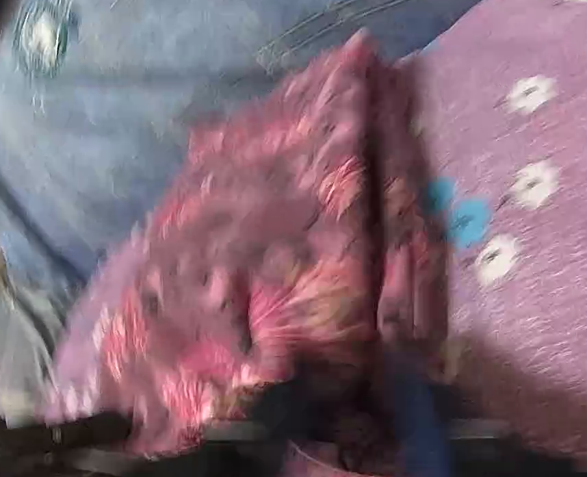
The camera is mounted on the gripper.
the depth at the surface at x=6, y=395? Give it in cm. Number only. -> 56.3
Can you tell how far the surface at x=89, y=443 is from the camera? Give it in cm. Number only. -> 18.9
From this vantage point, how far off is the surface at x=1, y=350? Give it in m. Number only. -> 0.619
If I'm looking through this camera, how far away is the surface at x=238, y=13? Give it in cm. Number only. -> 34.8
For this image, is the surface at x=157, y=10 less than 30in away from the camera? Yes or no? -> Yes.
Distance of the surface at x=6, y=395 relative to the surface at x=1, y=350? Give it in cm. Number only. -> 9.3
